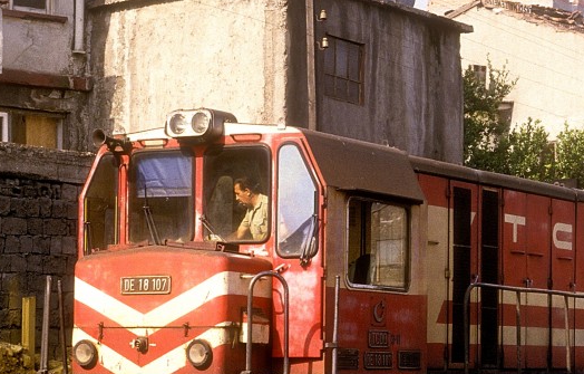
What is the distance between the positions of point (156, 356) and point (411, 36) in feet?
46.2

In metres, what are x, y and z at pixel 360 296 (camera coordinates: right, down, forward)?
(0.54, 0.87, 10.92)

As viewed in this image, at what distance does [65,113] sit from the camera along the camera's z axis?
21.3 meters

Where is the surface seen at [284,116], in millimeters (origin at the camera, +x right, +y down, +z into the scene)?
(-101, -1051, 20852)

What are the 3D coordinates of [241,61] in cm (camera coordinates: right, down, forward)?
(-77, -193, 2164)

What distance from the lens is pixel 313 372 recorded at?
10566 millimetres

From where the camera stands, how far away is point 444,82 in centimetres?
2451

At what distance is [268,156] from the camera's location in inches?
427

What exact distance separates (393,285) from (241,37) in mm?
10942

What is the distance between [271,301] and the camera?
35.3 feet

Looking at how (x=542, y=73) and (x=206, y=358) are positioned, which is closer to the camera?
(x=206, y=358)

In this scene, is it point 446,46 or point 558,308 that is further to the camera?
point 446,46

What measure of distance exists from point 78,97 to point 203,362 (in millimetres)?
11786

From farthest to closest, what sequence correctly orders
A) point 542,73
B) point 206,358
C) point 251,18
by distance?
point 542,73 > point 251,18 > point 206,358

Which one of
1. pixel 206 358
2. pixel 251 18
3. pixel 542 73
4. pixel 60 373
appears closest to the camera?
pixel 206 358

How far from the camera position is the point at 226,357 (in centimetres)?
1040

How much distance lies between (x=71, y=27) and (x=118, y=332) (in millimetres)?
11056

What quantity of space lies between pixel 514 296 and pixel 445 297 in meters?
1.30

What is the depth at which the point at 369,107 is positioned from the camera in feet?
74.6

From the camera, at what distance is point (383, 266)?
11.3 metres

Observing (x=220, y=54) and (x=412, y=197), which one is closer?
(x=412, y=197)

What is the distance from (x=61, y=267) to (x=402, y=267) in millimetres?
3829

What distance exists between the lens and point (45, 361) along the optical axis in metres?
11.2
